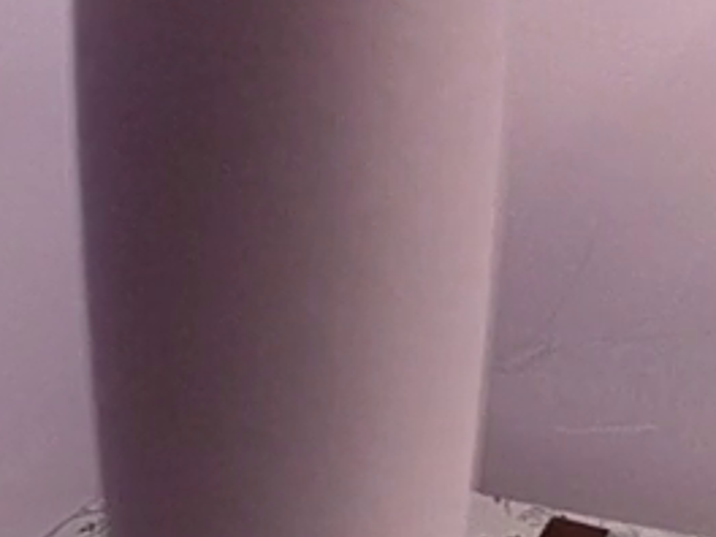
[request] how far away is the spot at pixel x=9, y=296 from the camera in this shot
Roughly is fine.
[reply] 57 cm, roughly.
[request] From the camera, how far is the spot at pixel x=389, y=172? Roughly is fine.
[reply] That's 4 cm.
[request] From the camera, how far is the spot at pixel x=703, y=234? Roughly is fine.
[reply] It's about 67 cm away.
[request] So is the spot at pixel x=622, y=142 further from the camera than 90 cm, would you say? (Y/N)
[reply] N
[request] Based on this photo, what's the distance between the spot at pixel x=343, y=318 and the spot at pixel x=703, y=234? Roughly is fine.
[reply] My estimate is 68 cm.
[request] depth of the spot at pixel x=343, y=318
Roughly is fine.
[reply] Looks like 4 cm.
